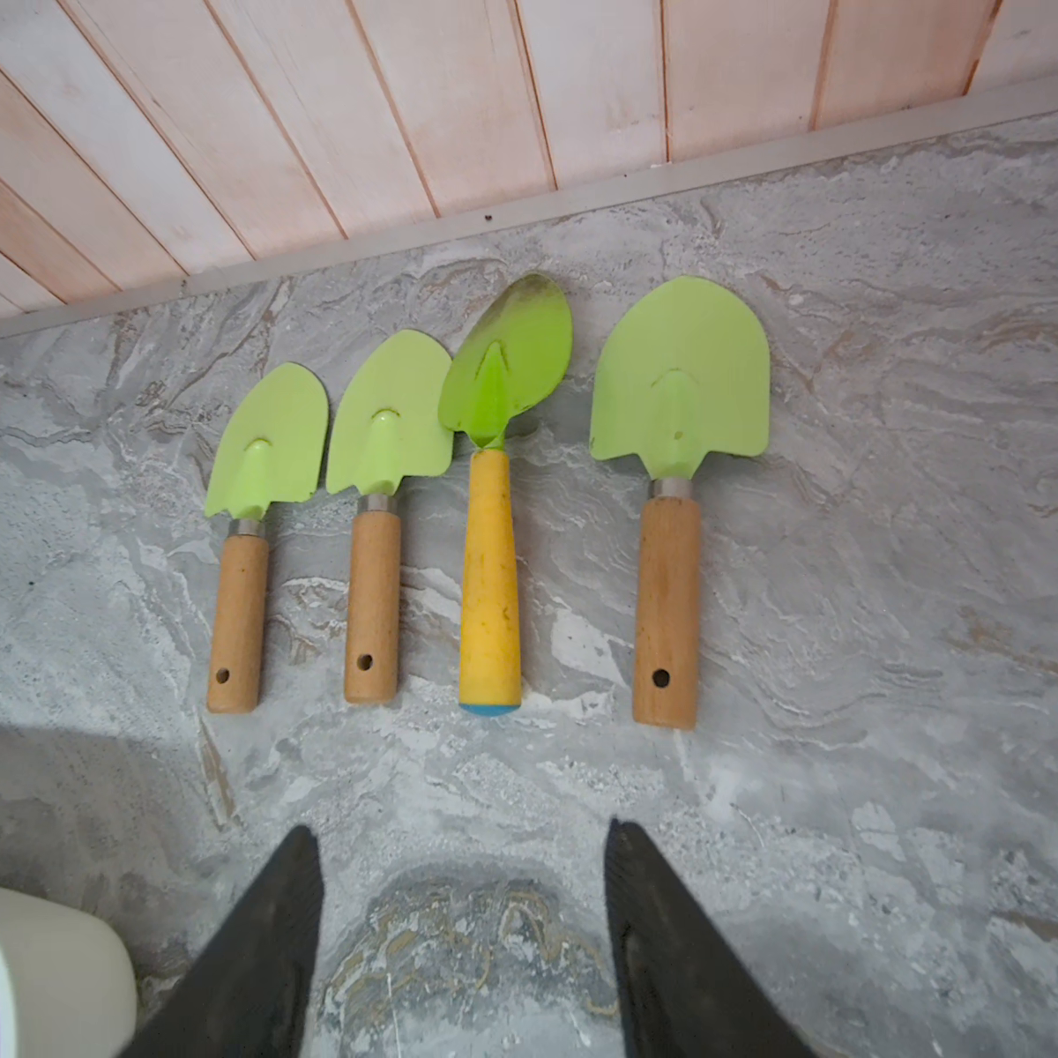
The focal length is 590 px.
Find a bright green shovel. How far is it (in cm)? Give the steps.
Position in the image: (682, 365)
Edge pixels: (659, 725), (690, 277)
Apparent size = sqrt((690 - 659)**2 + (725 - 277)**2) = 449 px
Actual size ~ 18.9 cm
Depth = focal length * actual size / apparent size = 590 * 18.9 / 449 = 24.8 cm
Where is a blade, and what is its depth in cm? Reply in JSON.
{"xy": [265, 472], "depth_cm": 31.2}
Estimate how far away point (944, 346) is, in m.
0.233
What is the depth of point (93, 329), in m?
0.436
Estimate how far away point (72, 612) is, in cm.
35.2
